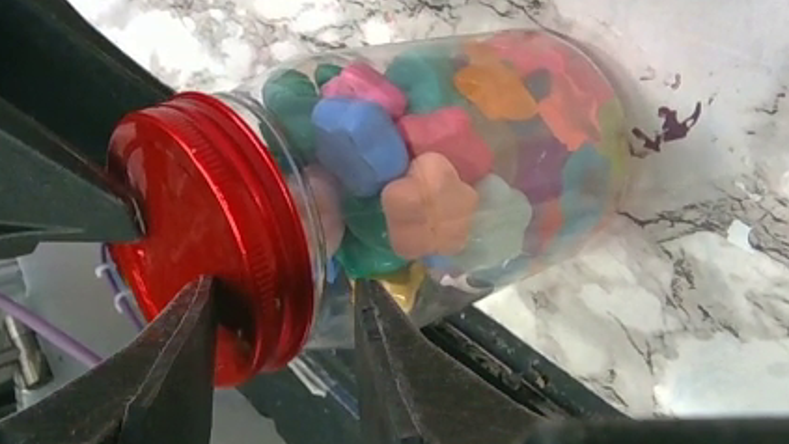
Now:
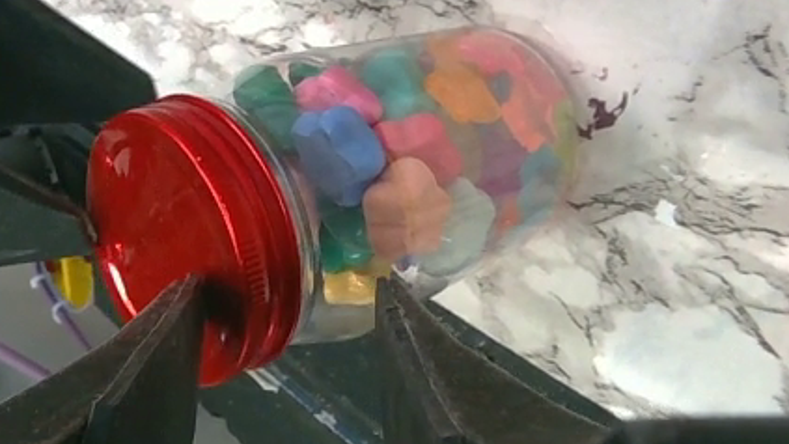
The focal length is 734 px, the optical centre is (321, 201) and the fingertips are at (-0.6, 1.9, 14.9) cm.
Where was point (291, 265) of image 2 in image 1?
[302, 268]
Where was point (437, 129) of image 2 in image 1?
[464, 125]
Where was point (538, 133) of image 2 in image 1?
[580, 132]
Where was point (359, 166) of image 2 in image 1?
[379, 164]
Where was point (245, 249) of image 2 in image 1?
[252, 251]
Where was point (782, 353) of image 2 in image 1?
out of view
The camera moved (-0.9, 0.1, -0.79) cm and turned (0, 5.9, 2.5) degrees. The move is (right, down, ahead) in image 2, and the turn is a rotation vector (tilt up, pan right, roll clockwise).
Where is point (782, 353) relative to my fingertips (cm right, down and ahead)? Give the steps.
Match in image 1: out of view, so can't triangulate
Estimated depth ≈ 19.8 cm
Right of the camera ≈ 12.6 cm
Down from the camera ≈ 4.2 cm
From the fingertips = (right, down, depth) − fingertips = (12.6, 4.2, 19.8) − (-0.6, 1.9, 14.9) = (13.2, 2.3, 4.9) cm
Is that point where the fingertips would close? no
